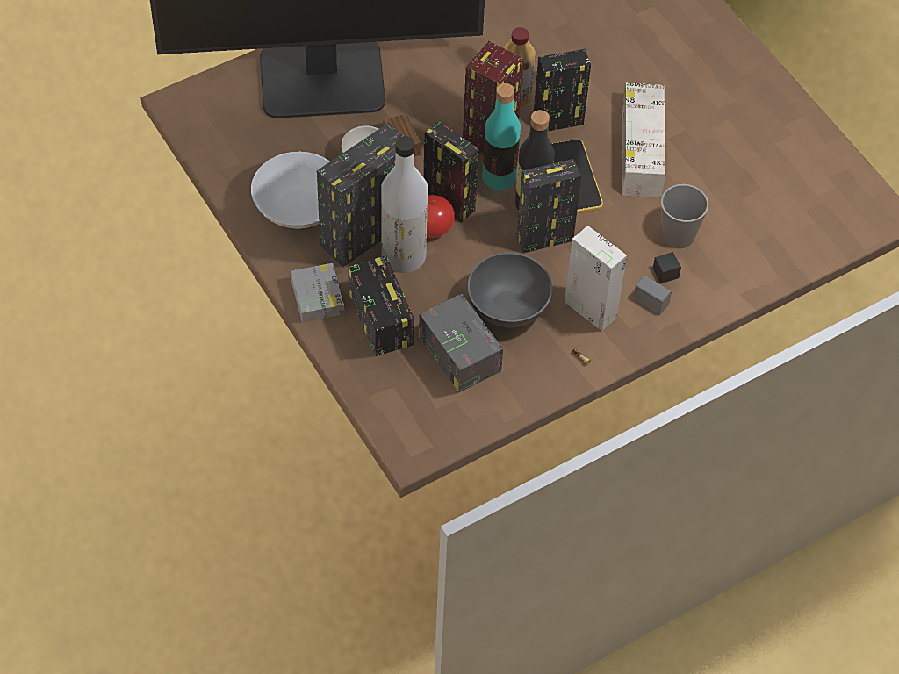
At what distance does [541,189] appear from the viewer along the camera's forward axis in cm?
338.0

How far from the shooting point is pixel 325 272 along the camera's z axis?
345.0 cm

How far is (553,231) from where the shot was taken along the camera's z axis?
349.2 cm

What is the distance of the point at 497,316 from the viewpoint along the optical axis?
3439 mm

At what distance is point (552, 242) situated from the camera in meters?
3.52

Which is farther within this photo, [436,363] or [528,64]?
[528,64]

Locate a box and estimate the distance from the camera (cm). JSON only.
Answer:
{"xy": [451, 168], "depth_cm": 345.5}

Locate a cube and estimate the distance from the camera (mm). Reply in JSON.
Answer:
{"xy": [666, 268], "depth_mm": 3467}

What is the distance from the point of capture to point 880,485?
13.100 ft

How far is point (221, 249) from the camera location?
4.40 metres

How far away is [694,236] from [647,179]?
0.13m

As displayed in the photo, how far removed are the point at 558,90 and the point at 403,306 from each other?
20.37 inches

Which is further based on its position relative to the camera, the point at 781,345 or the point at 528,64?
the point at 781,345

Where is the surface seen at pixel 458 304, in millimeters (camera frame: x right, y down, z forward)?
(15, -54, 3374)

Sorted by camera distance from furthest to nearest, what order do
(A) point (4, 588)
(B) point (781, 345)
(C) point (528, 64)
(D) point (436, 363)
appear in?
(B) point (781, 345) > (A) point (4, 588) > (C) point (528, 64) > (D) point (436, 363)

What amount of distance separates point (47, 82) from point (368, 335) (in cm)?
157.4

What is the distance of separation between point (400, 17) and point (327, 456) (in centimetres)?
96.7

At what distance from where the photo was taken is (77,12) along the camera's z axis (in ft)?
15.63

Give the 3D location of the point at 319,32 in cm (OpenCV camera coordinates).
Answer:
(-23.0, -53.6, 361.3)
